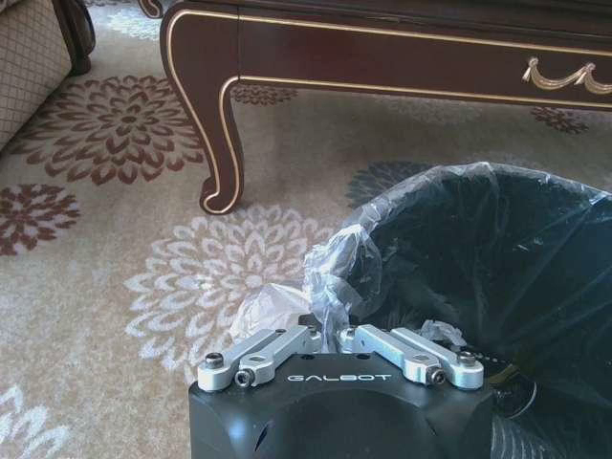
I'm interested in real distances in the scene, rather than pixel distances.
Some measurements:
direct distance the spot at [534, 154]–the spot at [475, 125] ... 0.211m.
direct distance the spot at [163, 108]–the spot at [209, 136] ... 0.536m.
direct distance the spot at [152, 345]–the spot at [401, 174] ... 0.746m.
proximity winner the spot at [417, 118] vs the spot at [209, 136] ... The spot at [209, 136].
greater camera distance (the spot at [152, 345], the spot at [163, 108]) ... The spot at [163, 108].
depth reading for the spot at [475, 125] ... 1.298m.
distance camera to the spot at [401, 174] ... 1.033m.
